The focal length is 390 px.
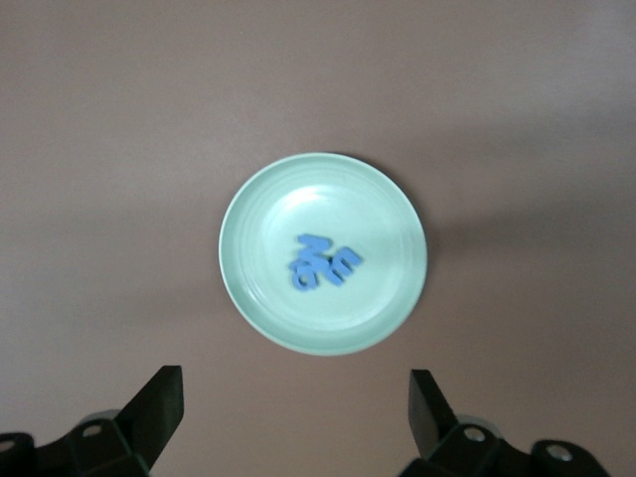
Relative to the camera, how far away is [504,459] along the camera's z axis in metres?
0.100

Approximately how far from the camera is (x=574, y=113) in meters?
0.332

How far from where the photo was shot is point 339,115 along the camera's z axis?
0.359m

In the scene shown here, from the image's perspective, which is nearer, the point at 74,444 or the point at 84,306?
the point at 74,444

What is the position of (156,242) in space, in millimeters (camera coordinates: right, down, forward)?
(-178, 0, 414)

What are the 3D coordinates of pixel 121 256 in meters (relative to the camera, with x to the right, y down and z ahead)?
(-0.220, 0.016, 0.424)

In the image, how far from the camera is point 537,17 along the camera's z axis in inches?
12.55

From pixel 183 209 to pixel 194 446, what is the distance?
0.980 ft

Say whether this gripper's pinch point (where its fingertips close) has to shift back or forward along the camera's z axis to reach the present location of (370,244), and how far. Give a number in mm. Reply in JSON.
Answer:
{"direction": "forward", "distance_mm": 215}

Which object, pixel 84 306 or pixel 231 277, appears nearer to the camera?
pixel 231 277

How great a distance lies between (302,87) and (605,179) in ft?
0.938

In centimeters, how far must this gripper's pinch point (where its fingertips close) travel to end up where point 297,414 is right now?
31.2

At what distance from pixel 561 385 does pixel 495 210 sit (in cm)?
19.9

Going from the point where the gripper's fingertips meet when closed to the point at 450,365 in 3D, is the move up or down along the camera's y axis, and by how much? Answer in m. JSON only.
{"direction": "down", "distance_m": 0.067}

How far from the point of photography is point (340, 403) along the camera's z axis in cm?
43.3

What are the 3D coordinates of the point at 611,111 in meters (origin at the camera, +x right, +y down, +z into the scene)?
(0.250, -0.113, 0.328)

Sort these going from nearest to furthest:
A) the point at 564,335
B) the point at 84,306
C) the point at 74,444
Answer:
the point at 74,444, the point at 564,335, the point at 84,306

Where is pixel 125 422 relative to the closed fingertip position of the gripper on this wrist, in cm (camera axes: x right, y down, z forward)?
(-4.8, -0.9, -5.0)

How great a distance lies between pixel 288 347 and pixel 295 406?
9.5 cm

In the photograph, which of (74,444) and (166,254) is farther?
(166,254)

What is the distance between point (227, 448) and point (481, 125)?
1.509 feet

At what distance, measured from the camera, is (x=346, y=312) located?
39.7 cm

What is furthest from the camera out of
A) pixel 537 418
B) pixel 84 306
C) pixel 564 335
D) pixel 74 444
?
pixel 84 306

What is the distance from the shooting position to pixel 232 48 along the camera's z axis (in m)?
0.357

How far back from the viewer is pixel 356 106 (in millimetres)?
355

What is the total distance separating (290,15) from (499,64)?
0.189 metres

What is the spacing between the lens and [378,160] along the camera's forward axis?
1.193ft
